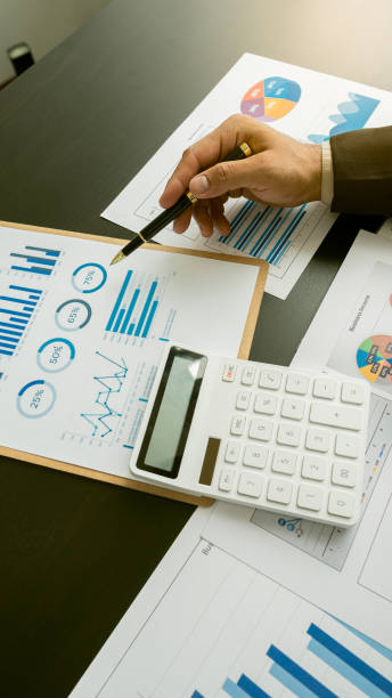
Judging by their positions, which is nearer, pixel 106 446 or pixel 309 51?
pixel 106 446

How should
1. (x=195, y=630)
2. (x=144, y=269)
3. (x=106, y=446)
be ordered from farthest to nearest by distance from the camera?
(x=144, y=269)
(x=106, y=446)
(x=195, y=630)

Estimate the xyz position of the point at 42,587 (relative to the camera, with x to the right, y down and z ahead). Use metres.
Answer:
(-0.15, 0.23, 0.47)

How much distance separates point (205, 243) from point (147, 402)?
240mm

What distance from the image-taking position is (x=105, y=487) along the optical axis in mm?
509

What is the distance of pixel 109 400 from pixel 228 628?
26 cm

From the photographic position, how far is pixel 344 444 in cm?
48

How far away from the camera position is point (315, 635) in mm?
432

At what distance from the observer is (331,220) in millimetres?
642

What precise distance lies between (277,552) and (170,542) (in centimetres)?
11

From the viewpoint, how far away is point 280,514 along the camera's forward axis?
1.59 ft

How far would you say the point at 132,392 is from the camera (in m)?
0.55

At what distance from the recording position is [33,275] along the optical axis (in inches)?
25.3

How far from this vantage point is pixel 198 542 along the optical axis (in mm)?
475

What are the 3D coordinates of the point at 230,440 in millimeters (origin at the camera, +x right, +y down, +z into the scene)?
(36, 96, 499)

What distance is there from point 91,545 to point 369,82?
77 cm

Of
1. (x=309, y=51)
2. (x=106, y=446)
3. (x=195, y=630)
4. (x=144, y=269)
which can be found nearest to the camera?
(x=195, y=630)

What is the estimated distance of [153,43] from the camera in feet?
2.80

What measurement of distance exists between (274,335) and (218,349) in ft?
0.22

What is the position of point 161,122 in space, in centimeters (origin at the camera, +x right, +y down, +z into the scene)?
(-6, -36, 77)

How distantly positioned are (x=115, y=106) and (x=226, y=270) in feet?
1.28

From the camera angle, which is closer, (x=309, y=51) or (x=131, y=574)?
(x=131, y=574)

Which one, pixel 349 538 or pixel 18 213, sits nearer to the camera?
pixel 349 538
